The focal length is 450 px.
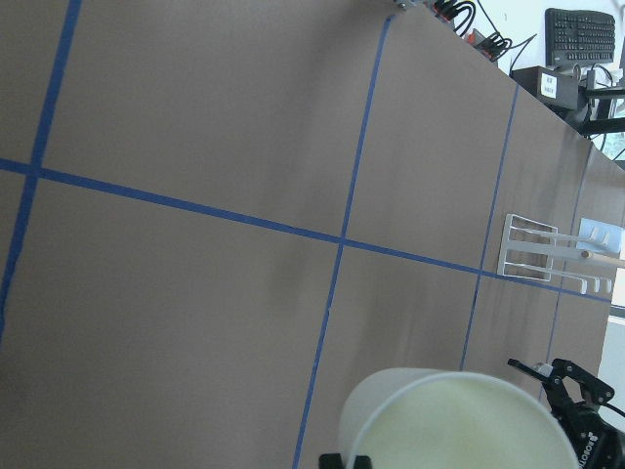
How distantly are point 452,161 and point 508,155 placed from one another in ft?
0.645

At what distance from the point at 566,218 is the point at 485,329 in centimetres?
41.8

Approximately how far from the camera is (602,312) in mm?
1387

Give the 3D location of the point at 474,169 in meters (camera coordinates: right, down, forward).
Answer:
(0.310, -0.130, 0.873)

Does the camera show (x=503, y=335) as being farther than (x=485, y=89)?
Yes

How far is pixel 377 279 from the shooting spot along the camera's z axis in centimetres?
73.5

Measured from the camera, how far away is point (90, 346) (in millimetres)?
471

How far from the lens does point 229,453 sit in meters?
0.590

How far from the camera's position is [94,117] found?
44.9 centimetres

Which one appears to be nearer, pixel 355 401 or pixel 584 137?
pixel 355 401

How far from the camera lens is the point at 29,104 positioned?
1.360 feet

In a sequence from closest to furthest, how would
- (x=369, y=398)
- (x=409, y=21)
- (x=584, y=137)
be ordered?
1. (x=369, y=398)
2. (x=409, y=21)
3. (x=584, y=137)

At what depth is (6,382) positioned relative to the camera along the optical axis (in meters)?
0.426

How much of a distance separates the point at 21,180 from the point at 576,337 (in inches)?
54.03

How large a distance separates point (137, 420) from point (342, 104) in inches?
19.03

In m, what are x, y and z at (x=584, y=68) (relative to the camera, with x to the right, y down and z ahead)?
(0.797, -0.494, 1.328)

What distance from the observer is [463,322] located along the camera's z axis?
2.977 ft

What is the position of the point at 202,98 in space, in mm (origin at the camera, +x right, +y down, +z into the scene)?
(-126, -158, 517)

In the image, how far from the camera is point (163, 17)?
481mm

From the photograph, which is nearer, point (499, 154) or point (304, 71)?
point (304, 71)

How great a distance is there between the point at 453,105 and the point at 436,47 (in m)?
0.106

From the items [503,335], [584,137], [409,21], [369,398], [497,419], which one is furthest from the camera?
[584,137]

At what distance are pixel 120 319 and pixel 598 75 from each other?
1.514 m
